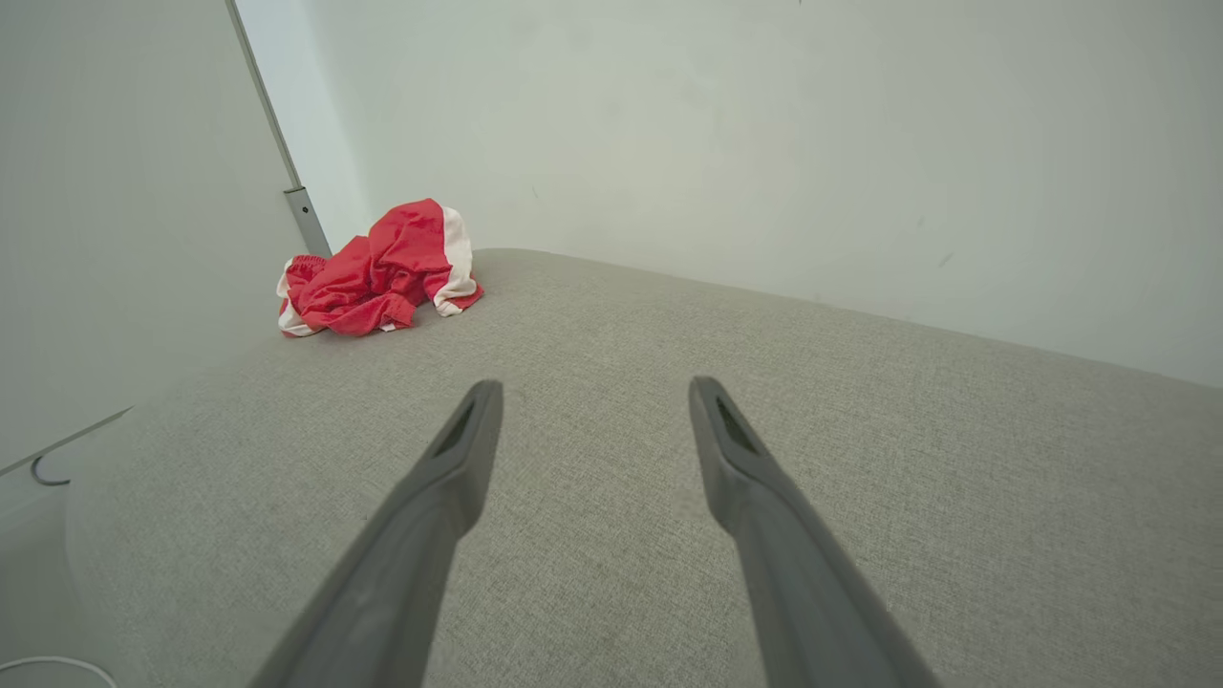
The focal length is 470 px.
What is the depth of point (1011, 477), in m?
0.22
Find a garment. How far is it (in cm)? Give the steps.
Position in the image: (377, 270)
Edge pixels: (282, 300), (471, 247)
Size in pixels = √((471 − 282)² + (300 − 247)²) = 196 px
Real size ≈ 18.0 cm
Depth = focal length × real size / size in pixels = 470 × 18.0 / 196 = 43.2 cm
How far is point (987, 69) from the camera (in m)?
0.40
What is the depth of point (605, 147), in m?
0.66
